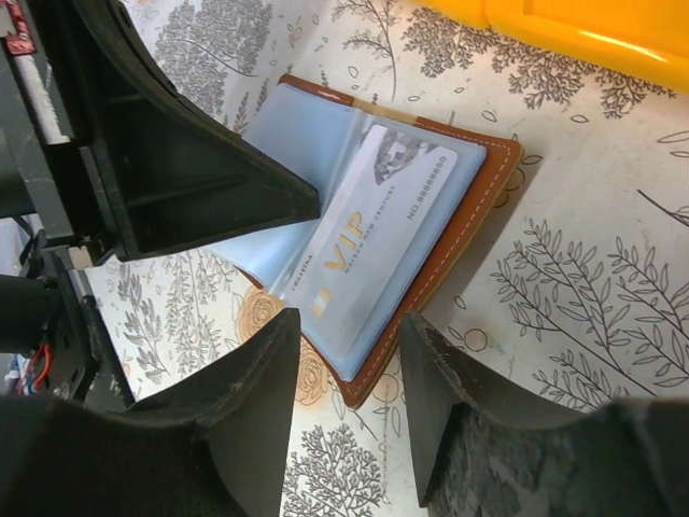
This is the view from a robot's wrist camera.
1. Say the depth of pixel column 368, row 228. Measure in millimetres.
188 mm.
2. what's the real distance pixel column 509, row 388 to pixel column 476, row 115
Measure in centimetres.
12.5 cm.
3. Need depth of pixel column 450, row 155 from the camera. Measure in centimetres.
16.8 cm.
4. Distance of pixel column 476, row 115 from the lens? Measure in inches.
7.0 in.
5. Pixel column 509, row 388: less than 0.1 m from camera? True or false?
True.
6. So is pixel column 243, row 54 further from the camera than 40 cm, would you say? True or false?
False.
